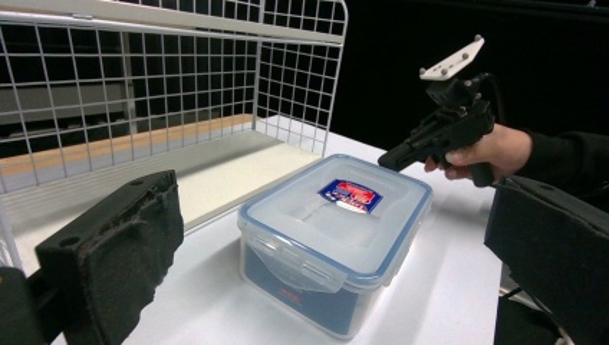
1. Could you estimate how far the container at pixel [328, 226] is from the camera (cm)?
24.5 cm
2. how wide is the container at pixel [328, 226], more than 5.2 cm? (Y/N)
Y
